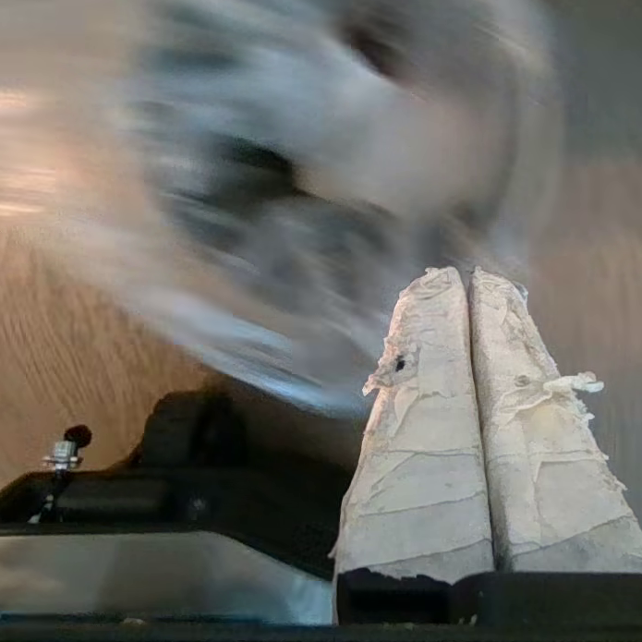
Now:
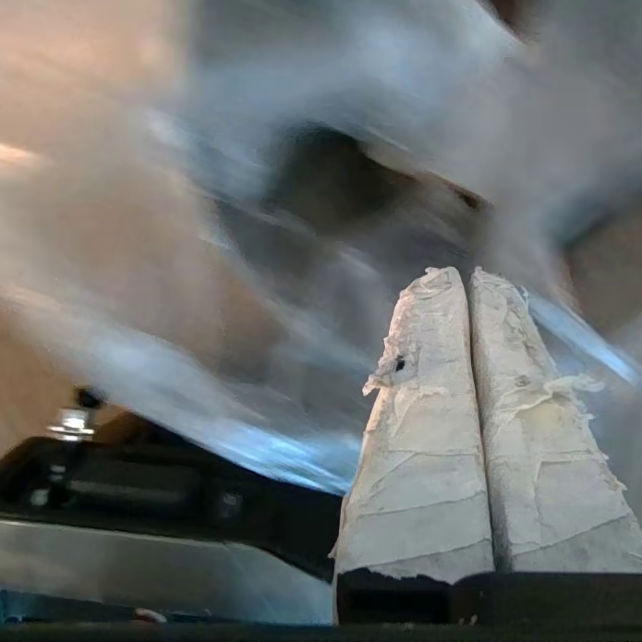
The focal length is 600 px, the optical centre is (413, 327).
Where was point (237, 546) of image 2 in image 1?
[207, 535]
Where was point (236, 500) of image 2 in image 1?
[205, 503]
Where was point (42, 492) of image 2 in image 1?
[36, 517]
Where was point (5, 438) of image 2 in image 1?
hidden
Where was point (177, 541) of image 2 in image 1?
[154, 538]
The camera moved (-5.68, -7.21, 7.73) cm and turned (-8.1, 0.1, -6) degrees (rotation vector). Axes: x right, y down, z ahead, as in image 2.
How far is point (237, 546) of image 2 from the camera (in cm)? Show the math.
In image 1: (207, 535)
Lens distortion: small
With the camera's turn undone = (207, 535) rotated by (8.1, -0.1, 6) degrees = (197, 423)
Parallax in y = 423 − 546 = -123 px
Pixels from centre = 423 − 327 = 96 px
Depth = (focal length × move down − pixels from centre × move ahead) / parallax = (600 × (-7.21) − 96 × 7.73) / (-123) = (-4326 − 742.08) / (-123) = -5068.08 / (-123) = 41.2 cm
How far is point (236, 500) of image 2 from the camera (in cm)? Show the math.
In image 1: (205, 503)
Lens distortion: small
With the camera's turn undone = (205, 503) rotated by (8.1, -0.1, 6) degrees = (197, 392)
Parallax in y = 392 − 500 = -108 px
Pixels from centre = 392 − 327 = 65 px
Depth = (focal length × move down − pixels from centre × move ahead) / parallax = (600 × (-7.21) − 65 × 7.73) / (-108) = (-4326 − 502.45) / (-108) = -4828.45 / (-108) = 44.7 cm
